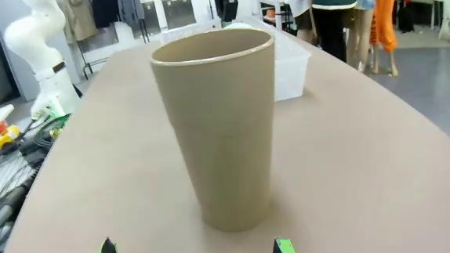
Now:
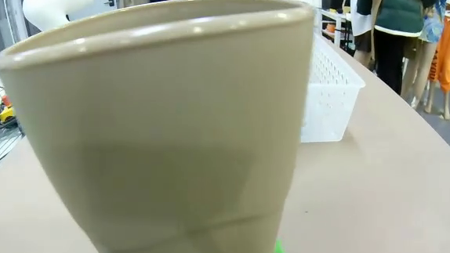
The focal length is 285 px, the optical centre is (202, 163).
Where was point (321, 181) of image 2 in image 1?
[294, 120]
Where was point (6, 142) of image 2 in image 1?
[8, 166]
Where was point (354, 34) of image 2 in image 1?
[294, 15]
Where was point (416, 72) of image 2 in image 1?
[358, 39]
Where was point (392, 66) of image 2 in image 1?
[334, 38]
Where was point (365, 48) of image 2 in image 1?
[307, 27]
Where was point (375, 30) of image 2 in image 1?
[312, 9]
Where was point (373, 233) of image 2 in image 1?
[335, 140]
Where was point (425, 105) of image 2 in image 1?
[372, 67]
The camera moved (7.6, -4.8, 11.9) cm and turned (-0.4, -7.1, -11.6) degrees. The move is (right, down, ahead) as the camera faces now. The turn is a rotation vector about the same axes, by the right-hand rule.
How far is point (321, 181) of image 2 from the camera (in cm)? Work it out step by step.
In image 1: (294, 120)
Lens distortion: too large to triangulate
Estimated depth ≈ 24.3 cm
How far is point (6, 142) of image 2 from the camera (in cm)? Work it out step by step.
In image 1: (8, 166)
Lens distortion: too large to triangulate
Estimated depth ≈ 68.5 cm
